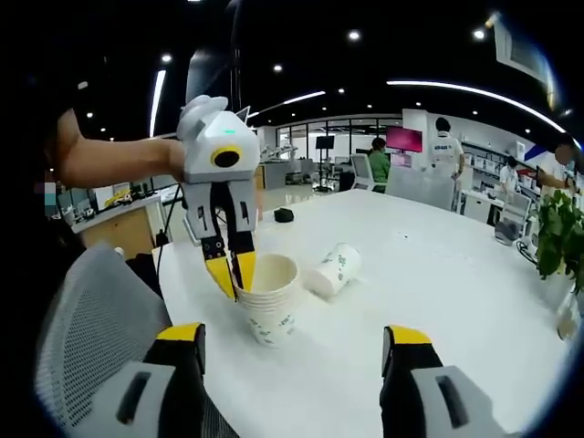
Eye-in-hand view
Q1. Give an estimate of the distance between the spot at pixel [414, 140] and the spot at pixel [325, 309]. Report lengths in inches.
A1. 119.6 inches

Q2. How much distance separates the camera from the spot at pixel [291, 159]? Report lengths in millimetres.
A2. 5129 millimetres

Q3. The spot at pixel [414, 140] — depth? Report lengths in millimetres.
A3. 2205 millimetres

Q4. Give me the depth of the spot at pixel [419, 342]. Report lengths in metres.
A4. 0.069 metres

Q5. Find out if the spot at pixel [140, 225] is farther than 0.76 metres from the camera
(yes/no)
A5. yes

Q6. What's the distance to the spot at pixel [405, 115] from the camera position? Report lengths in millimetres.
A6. 3466 millimetres

